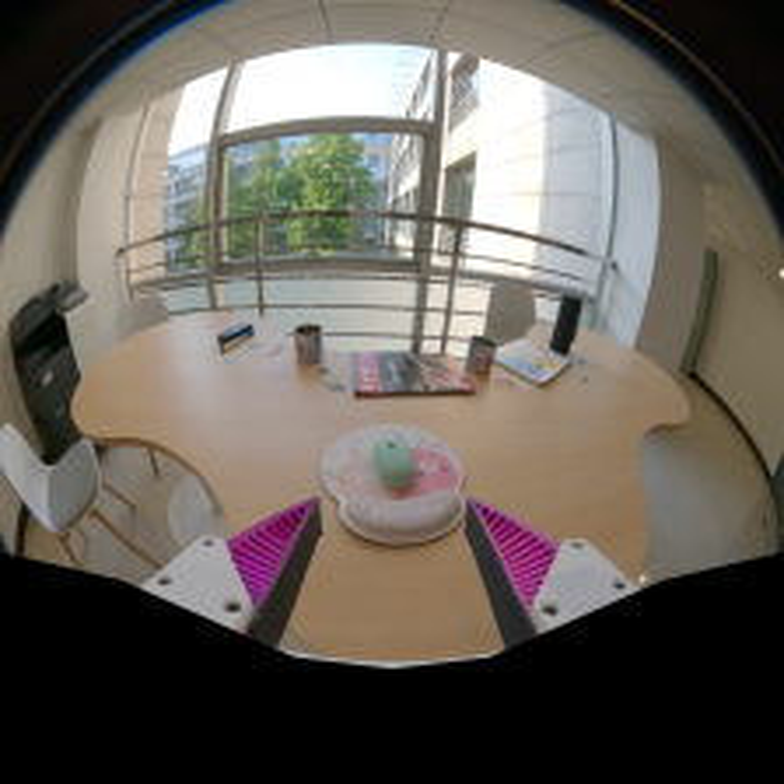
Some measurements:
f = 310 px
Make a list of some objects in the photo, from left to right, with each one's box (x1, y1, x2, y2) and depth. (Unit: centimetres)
1. patterned mug: [294, 326, 322, 364], 71.3 cm
2. magazine: [350, 350, 476, 396], 73.1 cm
3. patterned mug: [466, 336, 497, 374], 73.9 cm
4. white chair: [483, 280, 536, 343], 163.1 cm
5. white booklet: [494, 340, 570, 385], 86.2 cm
6. black cylindrical bottle: [550, 294, 581, 357], 89.1 cm

